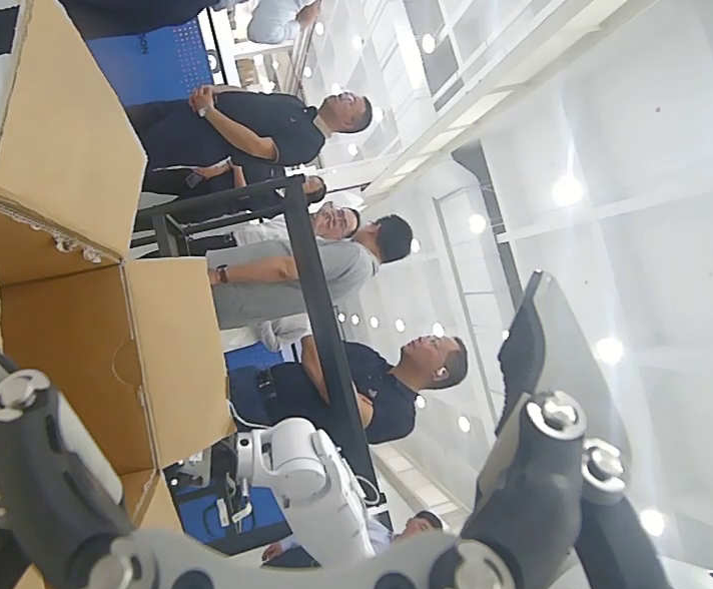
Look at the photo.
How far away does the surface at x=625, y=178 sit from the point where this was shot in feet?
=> 15.4
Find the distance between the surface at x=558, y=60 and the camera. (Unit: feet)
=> 16.4
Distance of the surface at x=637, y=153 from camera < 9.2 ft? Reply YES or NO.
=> NO.
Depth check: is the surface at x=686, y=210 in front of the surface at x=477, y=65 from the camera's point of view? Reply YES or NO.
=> YES.
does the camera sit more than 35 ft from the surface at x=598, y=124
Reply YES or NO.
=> NO.
